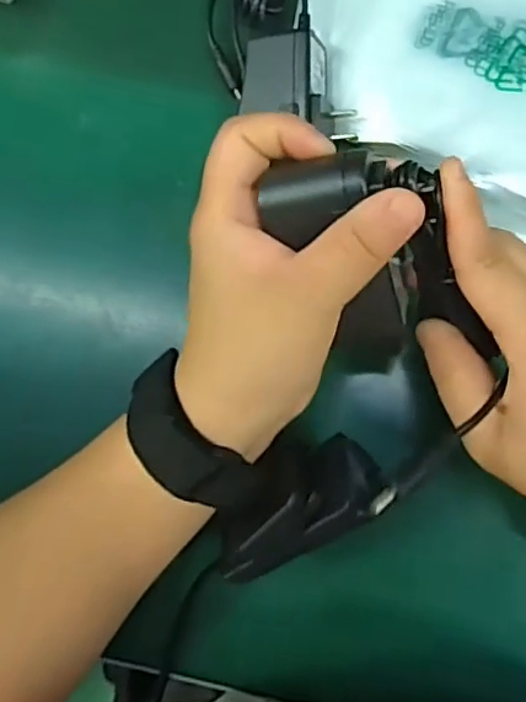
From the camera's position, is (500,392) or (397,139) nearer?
(500,392)

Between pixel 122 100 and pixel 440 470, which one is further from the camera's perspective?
pixel 122 100

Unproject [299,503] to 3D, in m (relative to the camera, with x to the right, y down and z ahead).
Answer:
(0.016, 0.053, 0.266)

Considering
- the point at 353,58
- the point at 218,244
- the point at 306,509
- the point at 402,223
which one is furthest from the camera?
the point at 353,58

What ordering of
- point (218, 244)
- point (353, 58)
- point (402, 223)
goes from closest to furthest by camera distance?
point (402, 223) → point (218, 244) → point (353, 58)

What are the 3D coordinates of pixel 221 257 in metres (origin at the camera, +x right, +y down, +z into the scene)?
(-0.013, -0.034, 0.242)

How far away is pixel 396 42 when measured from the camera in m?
0.335

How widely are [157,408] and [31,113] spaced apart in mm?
308

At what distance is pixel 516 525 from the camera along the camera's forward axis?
0.323 meters

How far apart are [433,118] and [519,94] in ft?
0.151

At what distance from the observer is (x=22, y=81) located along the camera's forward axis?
1.524 feet

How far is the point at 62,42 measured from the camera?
0.472 meters

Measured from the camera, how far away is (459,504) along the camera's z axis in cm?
32.8

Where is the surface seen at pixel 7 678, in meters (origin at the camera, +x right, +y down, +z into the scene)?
(-0.090, 0.116, 0.304)

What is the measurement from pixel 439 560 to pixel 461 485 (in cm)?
3.4

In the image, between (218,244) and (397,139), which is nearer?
(218,244)

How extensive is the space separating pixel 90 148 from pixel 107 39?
8.0 centimetres

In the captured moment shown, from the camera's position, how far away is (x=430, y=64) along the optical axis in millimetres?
329

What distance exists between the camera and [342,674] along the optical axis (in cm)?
33.0

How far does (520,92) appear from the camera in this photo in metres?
0.317

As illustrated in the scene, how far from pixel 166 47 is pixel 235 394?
37.6 cm

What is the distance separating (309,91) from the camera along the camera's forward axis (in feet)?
1.076

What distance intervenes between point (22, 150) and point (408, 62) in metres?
0.276
